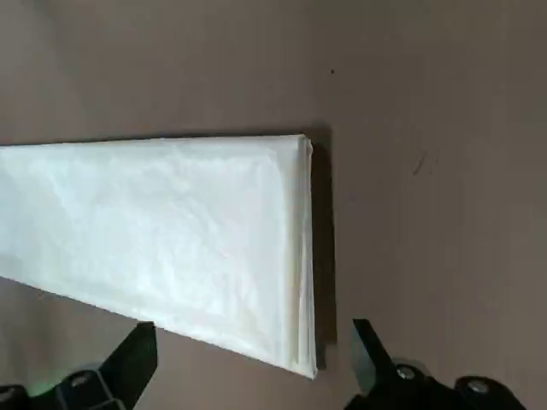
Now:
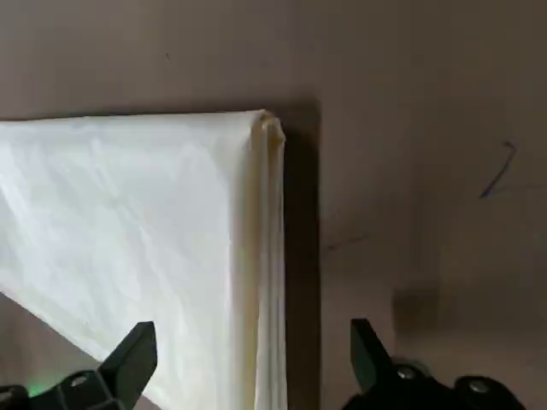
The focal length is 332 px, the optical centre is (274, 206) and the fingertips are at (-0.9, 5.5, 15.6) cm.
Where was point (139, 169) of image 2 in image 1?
[211, 170]
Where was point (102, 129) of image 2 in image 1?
[181, 145]
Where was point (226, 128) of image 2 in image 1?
[281, 145]
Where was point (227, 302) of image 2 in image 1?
[281, 258]
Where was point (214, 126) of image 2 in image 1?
[273, 144]
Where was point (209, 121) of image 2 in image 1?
[269, 141]
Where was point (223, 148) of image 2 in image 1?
[279, 158]
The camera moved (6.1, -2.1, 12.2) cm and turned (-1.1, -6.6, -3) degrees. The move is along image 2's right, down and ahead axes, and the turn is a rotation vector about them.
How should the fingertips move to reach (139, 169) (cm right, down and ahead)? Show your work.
Match in image 1: (211, 170)
Lens distortion: small
Corrected for the turn = (211, 170) rotated by (1.1, 6.6, 3) degrees = (252, 162)
Disparity in x = 252 - 139 = 113 px
Pixels from centre = 252 - 274 = -22 px
Depth = (focal length · move right - pixels from centre · move ahead) / disparity = (332 · 6.1 - (-22) · 12.2) / 113 = (2025.2 - (-268.4)) / 113 = 2293.6 / 113 = 20.3 cm
Right of the camera = (x - centre x) · depth / focal length = (139 - 274) · 20.3 / 332 = -8.3 cm
Down from the camera = (y - centre y) · depth / focal length = (169 - 206) · 20.3 / 332 = -2.3 cm
From the fingertips = (right, down, depth) - fingertips = (-8.3, -2.3, 20.3) - (-0.9, 5.5, 15.6) = (-7.4, -7.8, 4.7) cm
Is that point where the fingertips would close? no
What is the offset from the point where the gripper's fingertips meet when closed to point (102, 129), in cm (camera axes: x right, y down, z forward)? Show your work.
Match in image 1: (181, 145)
Lens distortion: small
Corrected for the turn = (181, 145) rotated by (1.1, 6.6, 3) degrees = (224, 136)
Disparity in x = 224 - 102 = 122 px
Pixels from centre = 224 - 274 = -50 px
Depth = (focal length · move right - pixels from centre · move ahead) / disparity = (332 · 6.1 - (-50) · 12.2) / 122 = (2025.2 - (-610)) / 122 = 2635.2 / 122 = 21.6 cm
Right of the camera = (x - centre x) · depth / focal length = (102 - 274) · 21.6 / 332 = -11.2 cm
Down from the camera = (y - centre y) · depth / focal length = (129 - 206) · 21.6 / 332 = -5.0 cm
From the fingertips = (right, down, depth) - fingertips = (-11.2, -5.0, 21.6) - (-0.9, 5.5, 15.6) = (-10.3, -10.5, 6.0) cm
Is that point where the fingertips would close? no
